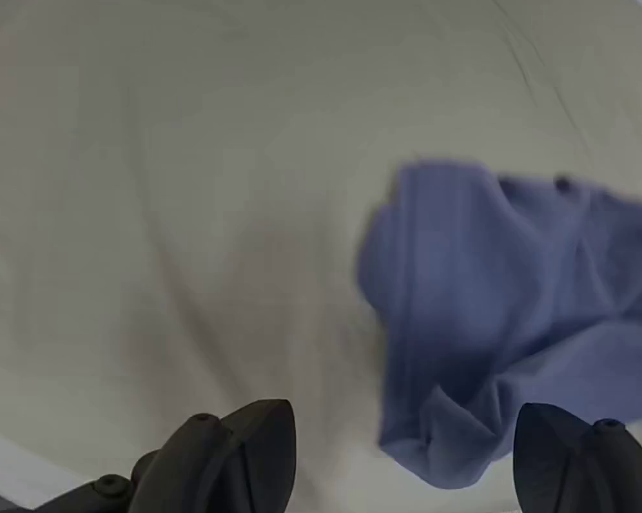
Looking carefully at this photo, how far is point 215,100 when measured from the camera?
222 mm

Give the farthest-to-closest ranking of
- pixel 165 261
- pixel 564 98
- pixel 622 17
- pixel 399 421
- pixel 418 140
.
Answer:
pixel 622 17, pixel 564 98, pixel 418 140, pixel 165 261, pixel 399 421

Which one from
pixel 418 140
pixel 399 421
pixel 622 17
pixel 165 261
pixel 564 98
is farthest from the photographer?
pixel 622 17

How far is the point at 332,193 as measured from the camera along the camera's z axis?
0.199 meters

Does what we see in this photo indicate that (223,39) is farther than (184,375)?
Yes

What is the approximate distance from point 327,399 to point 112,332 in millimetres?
107

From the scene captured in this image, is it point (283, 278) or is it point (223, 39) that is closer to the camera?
point (283, 278)

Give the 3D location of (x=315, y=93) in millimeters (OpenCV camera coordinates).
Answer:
(-7, -107, 229)

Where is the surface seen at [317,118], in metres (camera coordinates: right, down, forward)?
(-0.005, -0.086, 0.220)

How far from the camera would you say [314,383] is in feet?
0.523

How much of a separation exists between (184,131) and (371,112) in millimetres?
119

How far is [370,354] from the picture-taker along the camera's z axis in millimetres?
166

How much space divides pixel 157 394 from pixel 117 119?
171 mm

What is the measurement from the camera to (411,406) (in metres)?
0.155

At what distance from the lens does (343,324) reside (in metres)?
0.171

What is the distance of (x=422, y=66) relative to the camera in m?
0.252

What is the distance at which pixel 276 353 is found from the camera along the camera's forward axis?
16.4 cm

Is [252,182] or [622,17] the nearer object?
[252,182]

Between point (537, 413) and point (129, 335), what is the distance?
0.557ft

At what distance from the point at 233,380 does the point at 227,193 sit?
96mm

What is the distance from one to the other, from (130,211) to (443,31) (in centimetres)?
29.0

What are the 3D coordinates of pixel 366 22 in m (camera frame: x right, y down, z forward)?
(0.029, -0.198, 0.270)

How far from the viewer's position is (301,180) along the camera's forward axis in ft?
0.661
